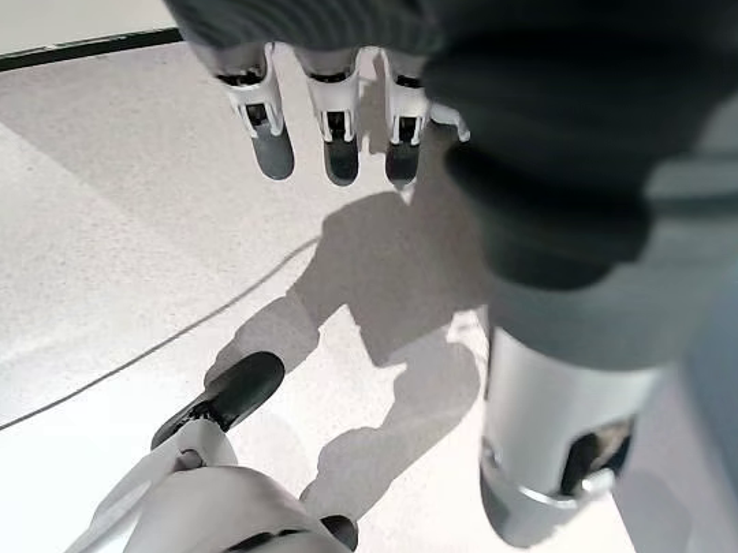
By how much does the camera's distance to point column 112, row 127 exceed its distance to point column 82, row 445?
around 3.5 inches
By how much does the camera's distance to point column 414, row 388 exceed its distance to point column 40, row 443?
around 7.1 inches
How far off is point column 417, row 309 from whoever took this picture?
around 28.5 inches
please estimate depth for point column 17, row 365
around 21.7 inches
